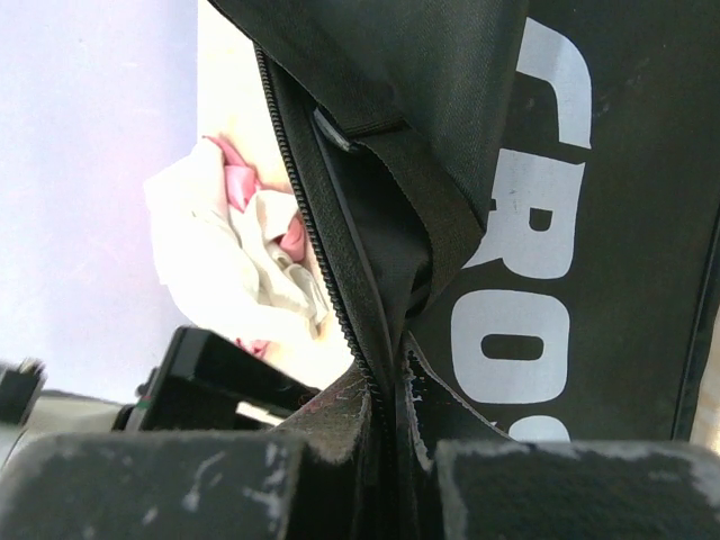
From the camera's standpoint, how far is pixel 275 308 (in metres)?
0.458

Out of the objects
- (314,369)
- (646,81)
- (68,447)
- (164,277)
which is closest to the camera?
(68,447)

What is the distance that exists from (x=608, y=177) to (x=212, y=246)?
39.8cm

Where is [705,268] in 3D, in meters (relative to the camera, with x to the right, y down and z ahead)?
(0.150, -0.001, 0.197)

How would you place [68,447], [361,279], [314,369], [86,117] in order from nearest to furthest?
[68,447] < [361,279] < [314,369] < [86,117]

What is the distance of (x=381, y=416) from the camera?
89mm

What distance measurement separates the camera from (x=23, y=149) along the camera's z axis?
605mm

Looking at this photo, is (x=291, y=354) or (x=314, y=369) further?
(x=291, y=354)

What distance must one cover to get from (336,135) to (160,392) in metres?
0.142

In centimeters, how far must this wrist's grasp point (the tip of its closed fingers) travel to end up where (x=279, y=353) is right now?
41.1

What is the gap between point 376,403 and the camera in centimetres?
9.1

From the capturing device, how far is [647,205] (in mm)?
193

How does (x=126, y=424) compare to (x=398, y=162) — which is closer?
(x=398, y=162)

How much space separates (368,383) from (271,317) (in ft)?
1.229

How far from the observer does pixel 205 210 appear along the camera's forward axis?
1.690 ft

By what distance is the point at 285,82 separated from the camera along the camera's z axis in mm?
102

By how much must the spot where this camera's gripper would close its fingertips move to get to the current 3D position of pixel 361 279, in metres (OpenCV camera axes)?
(-0.010, -0.020, -0.049)

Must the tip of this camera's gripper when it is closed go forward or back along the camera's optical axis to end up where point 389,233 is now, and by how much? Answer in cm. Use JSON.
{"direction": "back", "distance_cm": 3.7}

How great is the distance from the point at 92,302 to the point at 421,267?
702 millimetres

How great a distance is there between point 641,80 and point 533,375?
126 millimetres

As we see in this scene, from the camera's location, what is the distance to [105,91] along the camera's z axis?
630mm

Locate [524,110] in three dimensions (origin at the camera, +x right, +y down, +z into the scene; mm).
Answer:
(60, -58, 173)

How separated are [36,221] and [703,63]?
703mm

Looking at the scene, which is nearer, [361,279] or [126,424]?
[361,279]

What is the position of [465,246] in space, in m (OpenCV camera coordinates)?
(0.029, -0.006, 0.132)

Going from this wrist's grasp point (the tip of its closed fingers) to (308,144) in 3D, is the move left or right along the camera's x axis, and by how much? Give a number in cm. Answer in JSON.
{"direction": "left", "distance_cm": 2.0}

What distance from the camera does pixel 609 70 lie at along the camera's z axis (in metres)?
0.183
